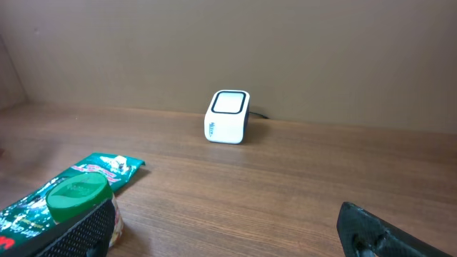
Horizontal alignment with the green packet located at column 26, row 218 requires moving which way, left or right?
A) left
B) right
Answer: A
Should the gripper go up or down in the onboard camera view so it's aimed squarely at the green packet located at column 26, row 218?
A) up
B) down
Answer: B
